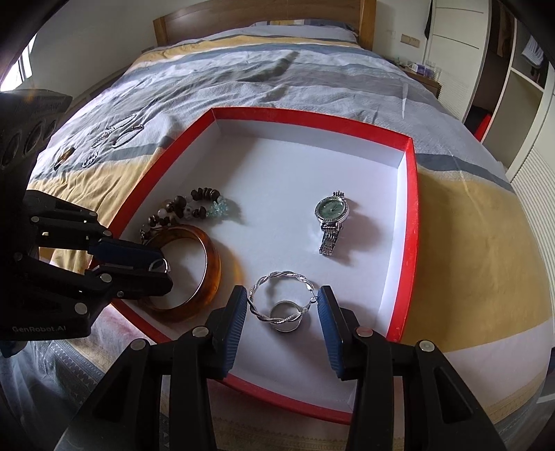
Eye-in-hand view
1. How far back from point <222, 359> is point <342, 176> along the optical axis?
Approximately 10.9 cm
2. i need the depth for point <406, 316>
Approximately 8.3 cm
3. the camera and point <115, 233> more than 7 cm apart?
Yes
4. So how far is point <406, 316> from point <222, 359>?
Approximately 8.2 cm
